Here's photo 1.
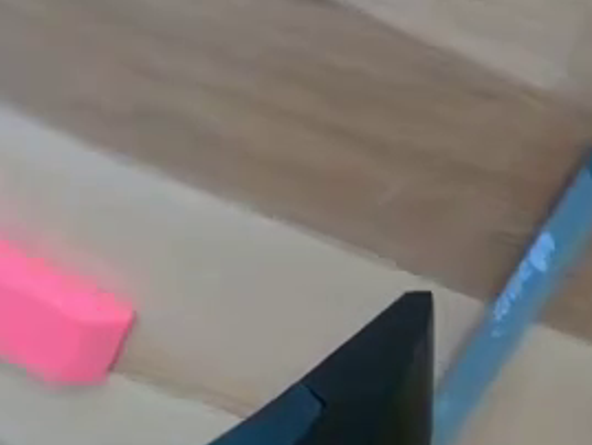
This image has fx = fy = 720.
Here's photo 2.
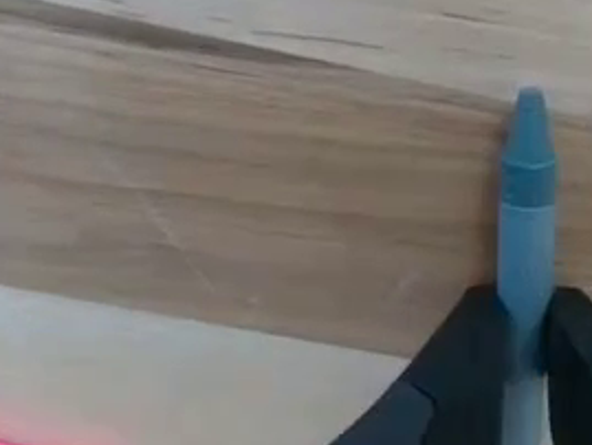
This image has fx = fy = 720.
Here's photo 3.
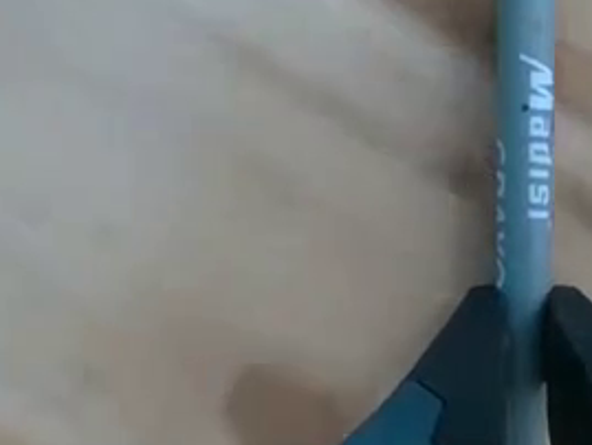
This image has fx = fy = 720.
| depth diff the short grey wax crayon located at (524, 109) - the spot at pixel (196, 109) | -0.020 metres |
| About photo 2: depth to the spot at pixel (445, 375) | 0.075 metres |
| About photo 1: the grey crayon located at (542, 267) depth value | 0.129 metres |
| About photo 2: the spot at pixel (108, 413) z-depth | 0.112 metres |
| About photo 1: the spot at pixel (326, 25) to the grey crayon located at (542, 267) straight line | 0.059 metres |
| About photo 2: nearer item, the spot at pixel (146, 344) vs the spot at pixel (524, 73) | the spot at pixel (524, 73) |
